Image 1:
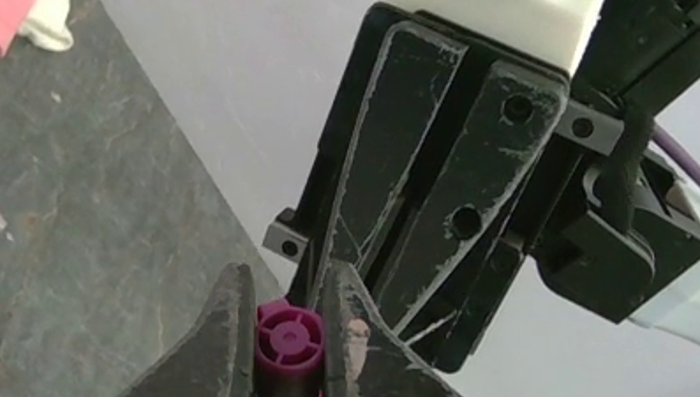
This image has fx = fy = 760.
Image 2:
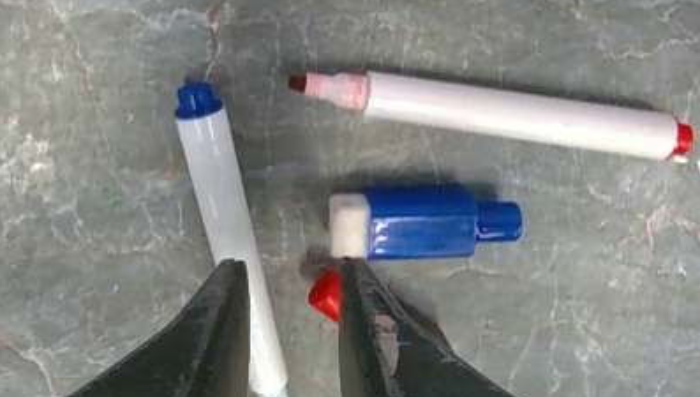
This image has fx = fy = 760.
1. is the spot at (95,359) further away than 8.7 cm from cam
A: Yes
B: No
A
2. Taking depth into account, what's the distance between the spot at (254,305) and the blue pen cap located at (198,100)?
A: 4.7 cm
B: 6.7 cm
A
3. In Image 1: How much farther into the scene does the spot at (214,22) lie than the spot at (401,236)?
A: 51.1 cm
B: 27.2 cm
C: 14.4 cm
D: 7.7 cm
A
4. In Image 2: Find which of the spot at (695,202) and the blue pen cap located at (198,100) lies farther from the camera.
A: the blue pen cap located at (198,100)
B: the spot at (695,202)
B
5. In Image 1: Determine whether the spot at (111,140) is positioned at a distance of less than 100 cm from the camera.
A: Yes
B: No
A
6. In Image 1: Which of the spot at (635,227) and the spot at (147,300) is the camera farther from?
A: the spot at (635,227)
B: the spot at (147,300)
B
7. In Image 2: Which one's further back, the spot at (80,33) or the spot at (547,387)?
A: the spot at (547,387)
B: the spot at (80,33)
A
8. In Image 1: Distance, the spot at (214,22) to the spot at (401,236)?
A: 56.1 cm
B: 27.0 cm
A
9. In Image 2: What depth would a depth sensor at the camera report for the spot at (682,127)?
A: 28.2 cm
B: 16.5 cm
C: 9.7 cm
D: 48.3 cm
B
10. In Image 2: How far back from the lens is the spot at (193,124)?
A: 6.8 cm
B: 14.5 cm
B
